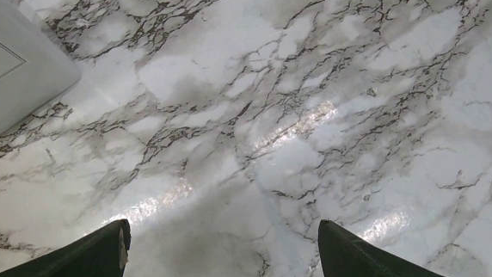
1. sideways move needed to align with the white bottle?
10.5 cm left
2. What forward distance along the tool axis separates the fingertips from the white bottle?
approx. 7.0 cm
